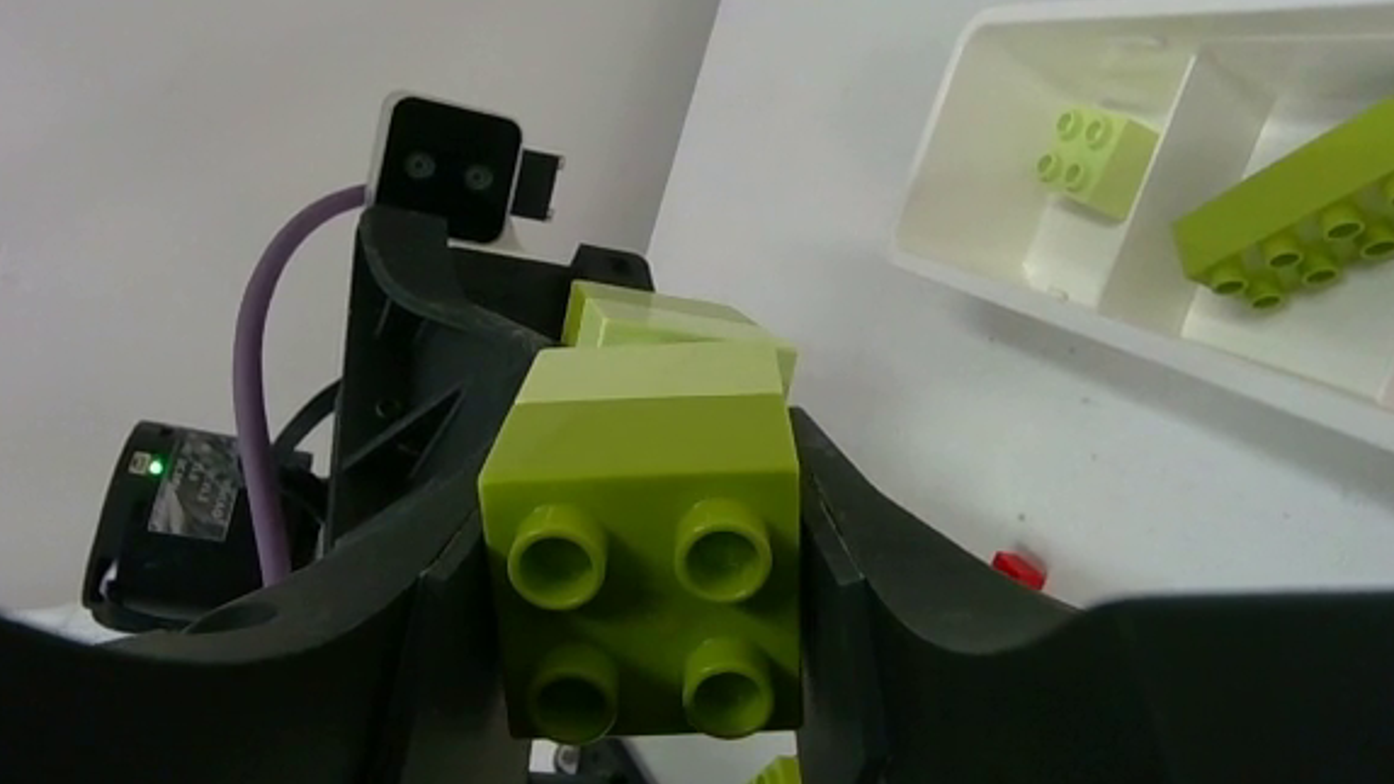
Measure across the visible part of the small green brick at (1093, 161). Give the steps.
Actual span ~ 3.4 cm
Opposite edges: (1074, 206), (1116, 112)
Apparent span = sqrt((1116 - 1074)**2 + (206 - 112)**2) = 103 px
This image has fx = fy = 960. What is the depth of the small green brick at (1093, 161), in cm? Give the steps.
Depth = focal length * actual span / apparent span = 960 * 3.4 / 103 = 31.7 cm
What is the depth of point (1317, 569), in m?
0.25
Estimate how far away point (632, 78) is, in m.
0.83
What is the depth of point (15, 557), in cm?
66.9
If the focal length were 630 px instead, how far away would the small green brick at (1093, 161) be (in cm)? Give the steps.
Depth = focal length * actual span / apparent span = 630 * 3.4 / 103 = 20.8 cm
